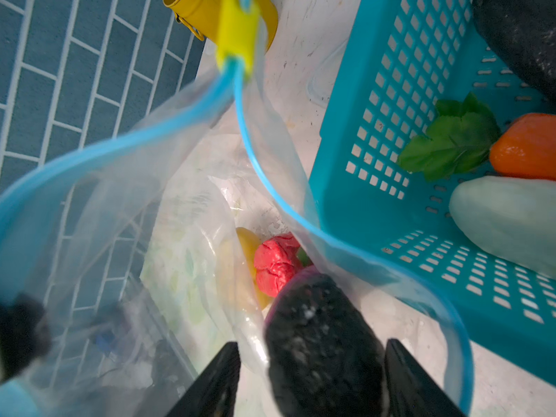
Prompt: Say someone nudges the carrot straight away from the middle of the picture. Would it slide right or left?
Response: right

Prompt: Going to the carrot and then back again, does the gripper move leftward first, in the camera's view?
Response: no

